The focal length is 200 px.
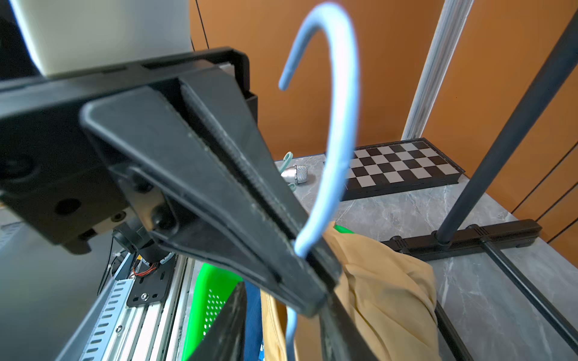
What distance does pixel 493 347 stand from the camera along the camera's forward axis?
293mm

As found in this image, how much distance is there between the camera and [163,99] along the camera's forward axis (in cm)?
6.1

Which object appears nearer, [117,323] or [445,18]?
[117,323]

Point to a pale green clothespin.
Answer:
(287, 157)

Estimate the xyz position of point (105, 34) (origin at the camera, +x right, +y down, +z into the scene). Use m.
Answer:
(-0.060, -0.045, 0.068)

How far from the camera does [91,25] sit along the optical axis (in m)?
0.065

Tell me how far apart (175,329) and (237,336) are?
0.374 meters

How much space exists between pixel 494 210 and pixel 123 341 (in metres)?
0.775

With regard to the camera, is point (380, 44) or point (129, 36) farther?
point (380, 44)

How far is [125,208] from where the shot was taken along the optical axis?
3.64 inches

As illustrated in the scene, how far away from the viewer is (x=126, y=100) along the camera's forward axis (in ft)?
0.184

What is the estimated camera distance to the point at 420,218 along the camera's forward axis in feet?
1.508

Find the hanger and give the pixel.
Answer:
(341, 125)

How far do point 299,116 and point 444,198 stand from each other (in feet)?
1.423

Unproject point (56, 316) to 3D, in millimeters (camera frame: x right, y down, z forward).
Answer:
(-416, 241, 372)

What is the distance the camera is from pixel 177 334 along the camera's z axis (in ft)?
1.127

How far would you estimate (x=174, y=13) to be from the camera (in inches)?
3.16

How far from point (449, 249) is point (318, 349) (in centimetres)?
33.8

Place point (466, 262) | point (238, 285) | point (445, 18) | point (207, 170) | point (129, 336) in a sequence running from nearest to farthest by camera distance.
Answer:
point (207, 170) → point (238, 285) → point (129, 336) → point (466, 262) → point (445, 18)
